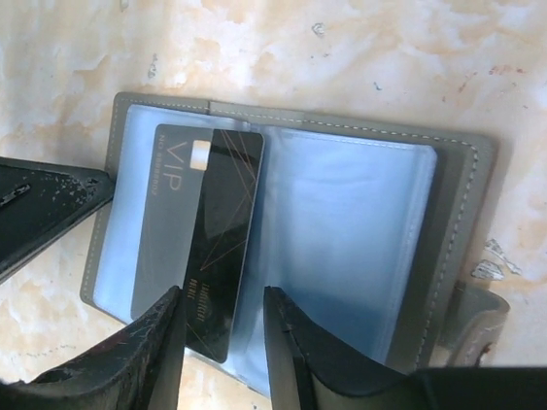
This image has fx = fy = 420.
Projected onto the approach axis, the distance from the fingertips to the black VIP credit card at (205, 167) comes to 1.7 inches.
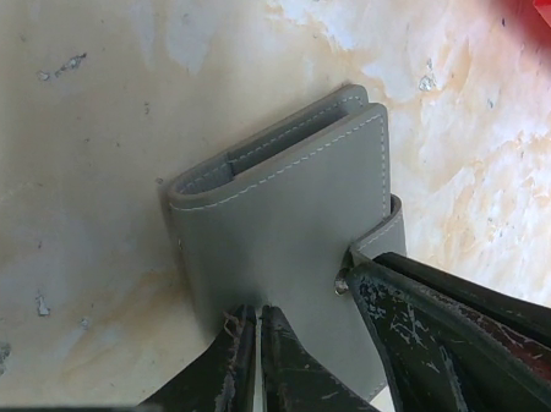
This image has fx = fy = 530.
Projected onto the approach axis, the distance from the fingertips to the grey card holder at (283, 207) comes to 0.7 inches.
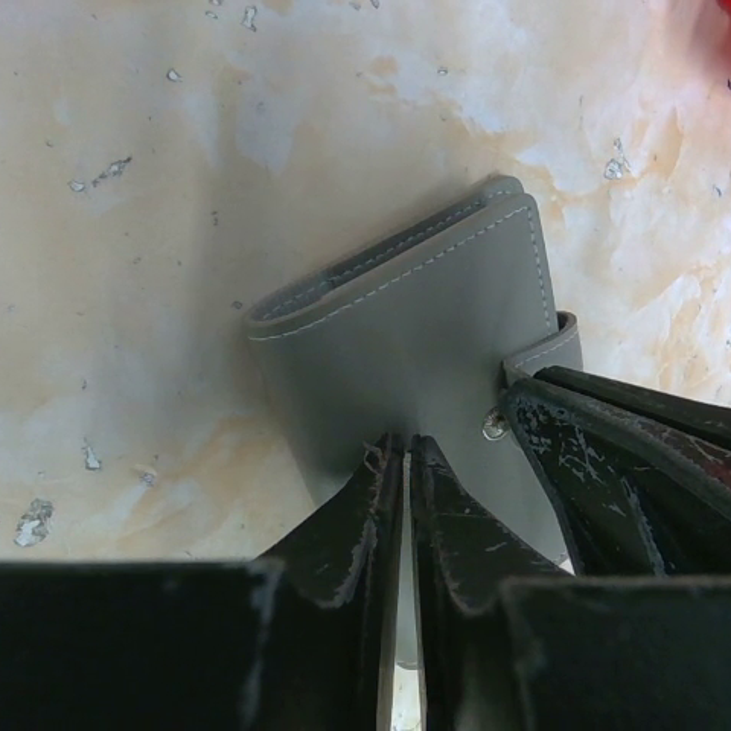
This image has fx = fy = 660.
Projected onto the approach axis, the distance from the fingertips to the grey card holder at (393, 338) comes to 0.5 inches.
